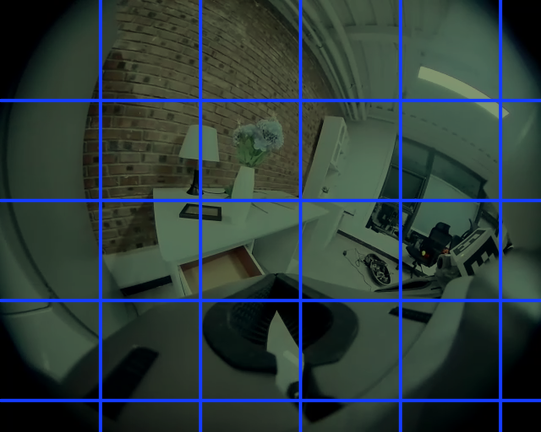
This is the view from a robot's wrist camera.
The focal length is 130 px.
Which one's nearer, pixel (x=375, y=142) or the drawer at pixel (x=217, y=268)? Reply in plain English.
I'd say the drawer at pixel (x=217, y=268).
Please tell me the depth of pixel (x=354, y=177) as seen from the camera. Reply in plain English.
It's roughly 2.38 meters from the lens.
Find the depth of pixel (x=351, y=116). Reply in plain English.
2.05 meters or so.
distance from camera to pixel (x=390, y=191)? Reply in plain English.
Around 2.19 meters.
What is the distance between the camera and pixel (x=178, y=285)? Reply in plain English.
I'd estimate 0.35 meters.
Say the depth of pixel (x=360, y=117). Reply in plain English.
The depth is 1.95 meters.
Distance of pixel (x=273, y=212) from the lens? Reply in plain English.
The camera is 0.71 meters from pixel (x=273, y=212).
